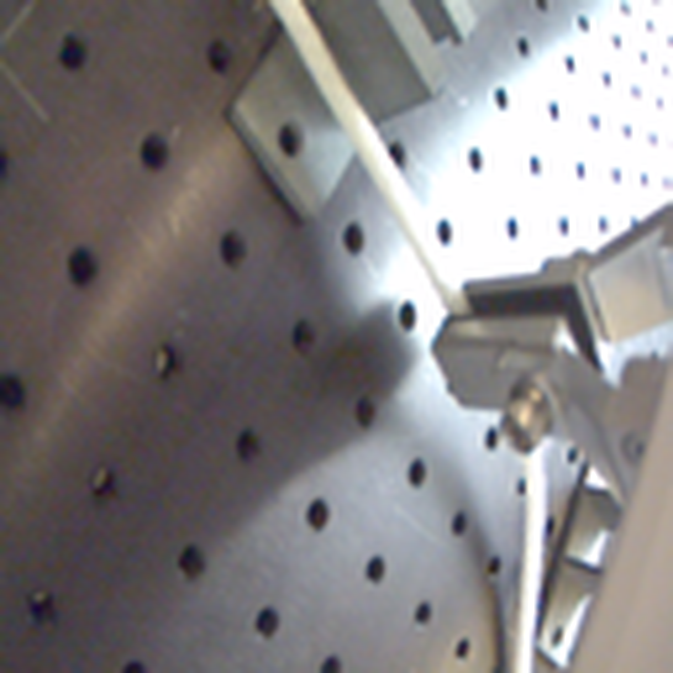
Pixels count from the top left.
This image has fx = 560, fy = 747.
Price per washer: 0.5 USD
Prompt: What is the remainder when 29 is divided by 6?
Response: The remainder is 5.

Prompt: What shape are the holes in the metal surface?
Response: Round

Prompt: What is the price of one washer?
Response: 0.5 USD

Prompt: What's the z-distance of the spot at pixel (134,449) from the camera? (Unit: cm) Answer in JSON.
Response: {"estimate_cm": 11.0}

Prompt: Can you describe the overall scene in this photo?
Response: A metal surface covered in a regular grid of dark holes fills most of the view. A pale cable or rod runs from the top down to a grey metal gripper-like part on the right, and another pale strip continues below it. Metal pieces sit near the top and at the lower right, with bright light on the upper right and shadow on the left.

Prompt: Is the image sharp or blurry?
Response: Somewhat blurry

